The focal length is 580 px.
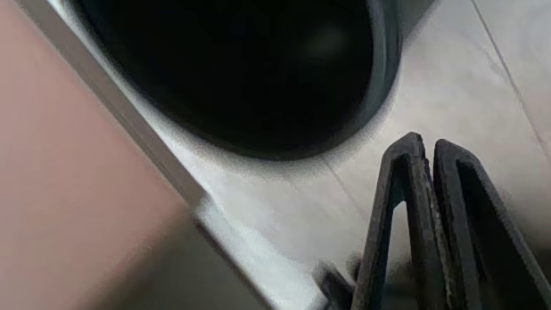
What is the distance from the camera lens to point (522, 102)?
22.22 inches

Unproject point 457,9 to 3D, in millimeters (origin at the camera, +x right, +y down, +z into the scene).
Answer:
(180, -145, 548)

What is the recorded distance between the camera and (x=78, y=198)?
90.6 cm

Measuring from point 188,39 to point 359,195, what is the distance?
39.4 cm

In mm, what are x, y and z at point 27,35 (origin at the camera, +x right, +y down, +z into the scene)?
(-347, -171, 905)

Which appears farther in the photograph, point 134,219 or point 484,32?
point 134,219

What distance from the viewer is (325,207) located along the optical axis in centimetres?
86.3

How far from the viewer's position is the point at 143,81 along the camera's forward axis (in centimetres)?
46.4

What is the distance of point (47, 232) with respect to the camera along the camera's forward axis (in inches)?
34.37

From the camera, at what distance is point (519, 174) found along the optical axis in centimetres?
62.1

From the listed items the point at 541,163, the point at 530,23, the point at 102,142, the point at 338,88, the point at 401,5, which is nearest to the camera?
the point at 401,5

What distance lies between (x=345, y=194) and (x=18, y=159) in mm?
454

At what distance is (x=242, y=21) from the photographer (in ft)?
1.71

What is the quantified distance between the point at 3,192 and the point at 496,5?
2.241 feet

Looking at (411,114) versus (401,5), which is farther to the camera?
(411,114)

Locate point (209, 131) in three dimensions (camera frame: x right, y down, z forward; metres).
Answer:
(-0.047, -0.018, 0.450)

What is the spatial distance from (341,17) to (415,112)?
166 mm

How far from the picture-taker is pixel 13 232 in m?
0.85

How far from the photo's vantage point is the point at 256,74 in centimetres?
49.1

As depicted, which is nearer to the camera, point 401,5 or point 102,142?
point 401,5

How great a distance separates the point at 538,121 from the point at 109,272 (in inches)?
26.15

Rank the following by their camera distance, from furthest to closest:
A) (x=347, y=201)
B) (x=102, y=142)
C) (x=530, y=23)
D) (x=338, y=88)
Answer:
(x=102, y=142)
(x=347, y=201)
(x=530, y=23)
(x=338, y=88)

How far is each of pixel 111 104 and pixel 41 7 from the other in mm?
166
